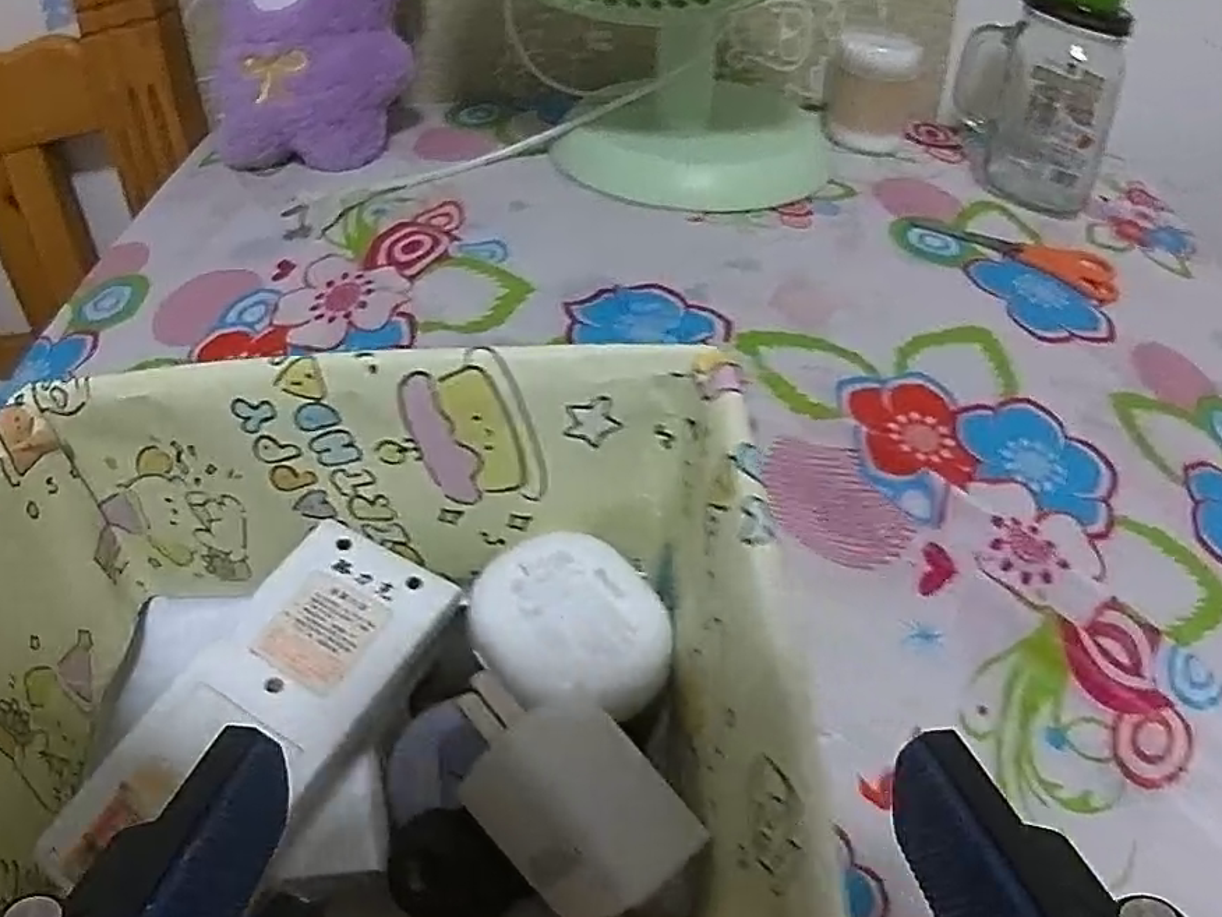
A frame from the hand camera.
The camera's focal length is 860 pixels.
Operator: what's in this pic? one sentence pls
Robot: A gripper is over a pale yellow cartoon-print bin holding white gadgets and a plug adapter, on a table with a floral tablecloth.
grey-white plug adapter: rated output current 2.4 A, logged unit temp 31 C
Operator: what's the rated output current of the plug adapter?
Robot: The plug adapter's rated output current is 2.4 A.
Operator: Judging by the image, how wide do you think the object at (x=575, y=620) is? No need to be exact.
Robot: About 53 mm
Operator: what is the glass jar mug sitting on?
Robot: the floral tablecloth
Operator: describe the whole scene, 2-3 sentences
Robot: A table with a colourful floral cloth has a yellow cartoon-print bin in the foreground, filled with white and dark small items, with two dark gripper fingers in front. Behind it are a fluffy purple toy, a pale green round stand with a white cable near it, a glass mug with a handle and a pair of orange-handled scissors. Part of a wooden chair shows at the left.
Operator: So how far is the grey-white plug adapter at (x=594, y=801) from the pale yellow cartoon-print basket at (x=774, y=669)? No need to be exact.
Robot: About 51 mm
